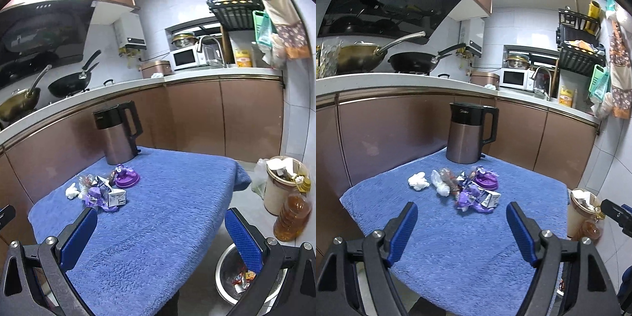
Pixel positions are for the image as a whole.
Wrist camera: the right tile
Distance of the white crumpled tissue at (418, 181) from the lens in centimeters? 40.6 cm or so.
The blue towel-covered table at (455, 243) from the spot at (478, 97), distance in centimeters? 87.9 cm or so.
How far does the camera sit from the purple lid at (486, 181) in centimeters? About 47.3 cm.
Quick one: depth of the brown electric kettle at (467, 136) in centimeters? It's roughly 57.4 cm from the lens.
